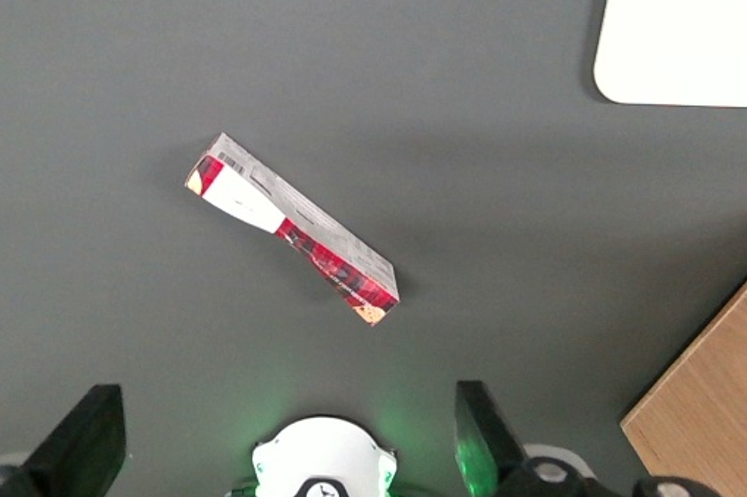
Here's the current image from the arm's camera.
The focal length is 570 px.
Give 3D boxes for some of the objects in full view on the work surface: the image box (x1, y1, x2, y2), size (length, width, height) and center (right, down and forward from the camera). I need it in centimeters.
- red and white box: [185, 133, 399, 325], [23.3, 4.5, 8.8], [-7.3, -2.6, 57.3] cm

